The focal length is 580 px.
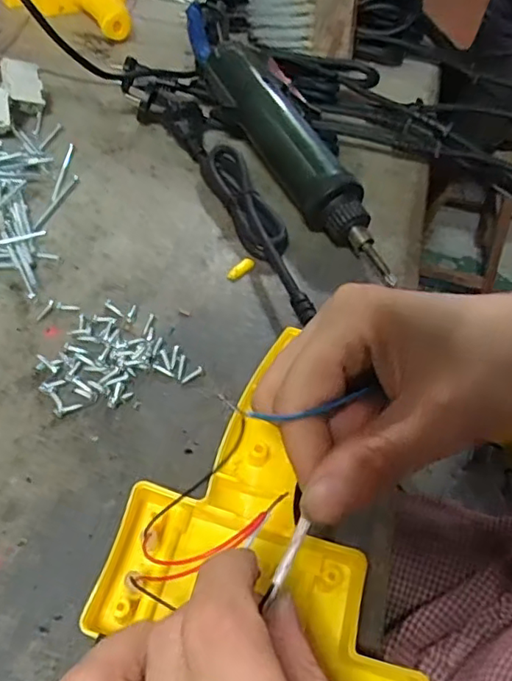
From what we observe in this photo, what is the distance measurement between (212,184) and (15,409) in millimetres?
216

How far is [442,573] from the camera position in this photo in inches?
17.66

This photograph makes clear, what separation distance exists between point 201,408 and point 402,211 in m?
0.238

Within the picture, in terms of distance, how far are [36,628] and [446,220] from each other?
1.696 m

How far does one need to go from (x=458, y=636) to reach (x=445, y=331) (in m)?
0.302

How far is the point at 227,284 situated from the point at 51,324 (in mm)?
111

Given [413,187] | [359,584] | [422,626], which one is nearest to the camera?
[359,584]

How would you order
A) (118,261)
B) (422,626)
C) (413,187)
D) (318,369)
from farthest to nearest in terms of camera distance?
(413,187) > (422,626) > (118,261) > (318,369)

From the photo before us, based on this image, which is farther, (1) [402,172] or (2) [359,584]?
(1) [402,172]

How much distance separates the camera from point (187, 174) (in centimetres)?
43.8

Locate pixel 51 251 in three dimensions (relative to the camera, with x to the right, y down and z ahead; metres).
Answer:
(-0.134, -0.059, 0.369)

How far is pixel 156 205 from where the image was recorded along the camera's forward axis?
1.351 ft

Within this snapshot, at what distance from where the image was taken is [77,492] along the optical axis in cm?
26.7

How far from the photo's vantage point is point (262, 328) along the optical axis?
346mm

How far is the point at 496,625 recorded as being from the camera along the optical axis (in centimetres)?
40.6

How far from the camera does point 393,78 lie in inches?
23.92

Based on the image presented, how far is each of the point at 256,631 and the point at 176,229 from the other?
0.981ft

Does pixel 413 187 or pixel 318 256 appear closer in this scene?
pixel 318 256

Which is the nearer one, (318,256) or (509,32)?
(318,256)

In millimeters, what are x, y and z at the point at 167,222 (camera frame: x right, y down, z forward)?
(-62, -83, 398)

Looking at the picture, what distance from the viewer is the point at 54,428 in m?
0.287

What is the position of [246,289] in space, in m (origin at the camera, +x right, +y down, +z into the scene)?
(-0.007, -0.033, 0.367)

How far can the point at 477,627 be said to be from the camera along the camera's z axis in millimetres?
410
